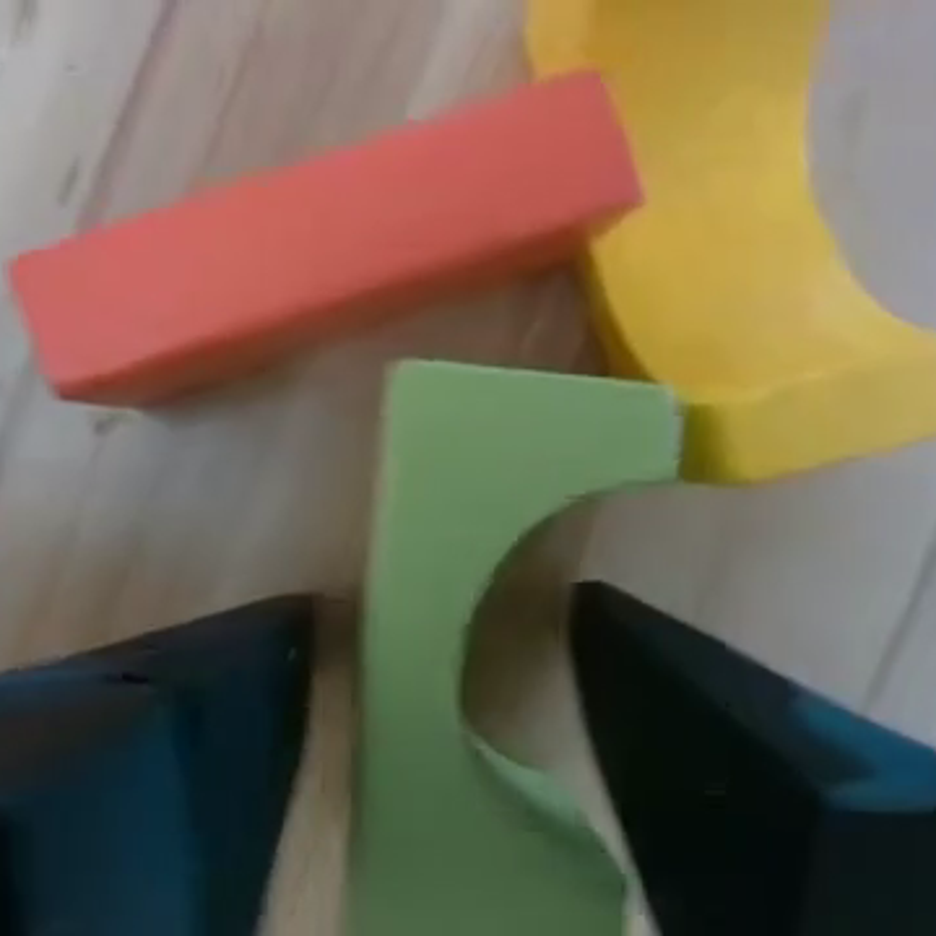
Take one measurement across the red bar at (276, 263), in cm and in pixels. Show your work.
True size ≈ 5.9 cm
Edge pixels: (34, 348), (626, 141)
Size in the image = sqrt((626 - 34)^2 + (348 - 141)^2) = 627 px
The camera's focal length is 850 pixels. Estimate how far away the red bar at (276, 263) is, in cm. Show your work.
Distance from the camera = focal length * true size / size in the image = 850 * 5.9 / 627 = 8.0 cm
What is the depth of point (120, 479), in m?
0.108
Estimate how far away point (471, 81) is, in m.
0.108
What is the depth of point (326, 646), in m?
0.109
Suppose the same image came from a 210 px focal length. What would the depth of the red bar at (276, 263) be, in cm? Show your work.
Distance from the camera = focal length * true size / size in the image = 210 * 5.9 / 627 = 2.0 cm
